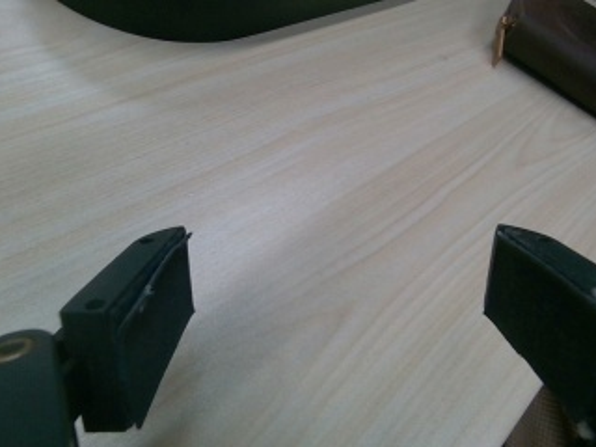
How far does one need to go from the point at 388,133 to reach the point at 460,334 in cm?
10.0

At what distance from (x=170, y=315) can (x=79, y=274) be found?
61mm

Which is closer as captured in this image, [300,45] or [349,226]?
[349,226]

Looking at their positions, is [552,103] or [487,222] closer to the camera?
[487,222]

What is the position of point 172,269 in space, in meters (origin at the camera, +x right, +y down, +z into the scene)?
(-0.026, 0.010, 0.084)

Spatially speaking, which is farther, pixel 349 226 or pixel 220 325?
pixel 349 226

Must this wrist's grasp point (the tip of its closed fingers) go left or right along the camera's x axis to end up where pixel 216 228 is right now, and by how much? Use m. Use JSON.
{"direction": "left", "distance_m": 0.041}

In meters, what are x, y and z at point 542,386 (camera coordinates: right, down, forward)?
(0.096, 0.064, 0.156)

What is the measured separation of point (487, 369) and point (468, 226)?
0.209 feet

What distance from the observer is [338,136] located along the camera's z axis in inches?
7.43

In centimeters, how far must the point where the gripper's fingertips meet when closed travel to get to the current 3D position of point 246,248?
4.6

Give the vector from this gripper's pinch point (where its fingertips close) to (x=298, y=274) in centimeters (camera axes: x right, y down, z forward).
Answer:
(-1.0, 1.2, 3.6)

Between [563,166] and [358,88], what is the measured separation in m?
0.127

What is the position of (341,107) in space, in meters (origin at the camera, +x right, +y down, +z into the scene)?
(0.022, -0.058, 0.199)

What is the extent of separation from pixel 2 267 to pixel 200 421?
0.076m

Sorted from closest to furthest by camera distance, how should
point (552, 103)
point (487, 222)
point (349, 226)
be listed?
point (349, 226) < point (487, 222) < point (552, 103)

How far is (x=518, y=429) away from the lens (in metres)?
0.148

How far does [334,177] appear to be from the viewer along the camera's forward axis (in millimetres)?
176

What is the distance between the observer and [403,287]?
159 mm

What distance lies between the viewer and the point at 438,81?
234 mm

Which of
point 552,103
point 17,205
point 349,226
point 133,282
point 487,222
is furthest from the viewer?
point 552,103

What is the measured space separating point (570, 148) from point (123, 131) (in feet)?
0.809

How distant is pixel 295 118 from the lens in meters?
0.187

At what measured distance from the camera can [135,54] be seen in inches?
6.99

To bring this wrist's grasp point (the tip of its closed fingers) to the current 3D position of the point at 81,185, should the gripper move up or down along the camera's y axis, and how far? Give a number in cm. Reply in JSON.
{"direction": "up", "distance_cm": 2.0}

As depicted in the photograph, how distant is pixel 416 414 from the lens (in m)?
0.136

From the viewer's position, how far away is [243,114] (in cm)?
17.9
